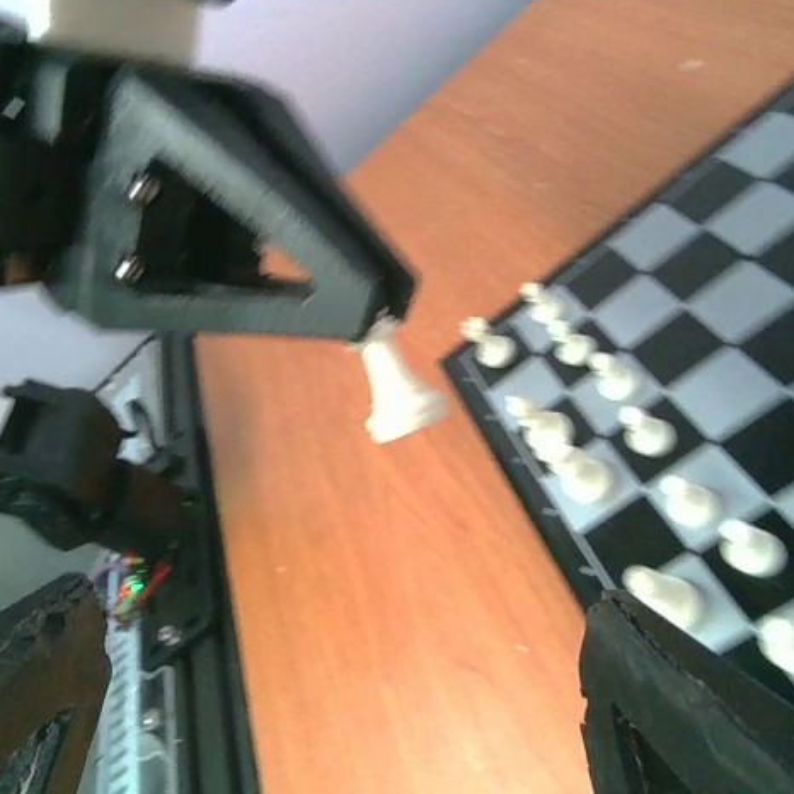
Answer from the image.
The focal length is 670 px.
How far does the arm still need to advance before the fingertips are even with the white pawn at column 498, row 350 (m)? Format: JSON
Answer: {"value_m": 0.246}
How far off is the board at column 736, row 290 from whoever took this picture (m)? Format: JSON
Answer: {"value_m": 0.282}
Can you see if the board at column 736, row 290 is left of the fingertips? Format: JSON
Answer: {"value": false}
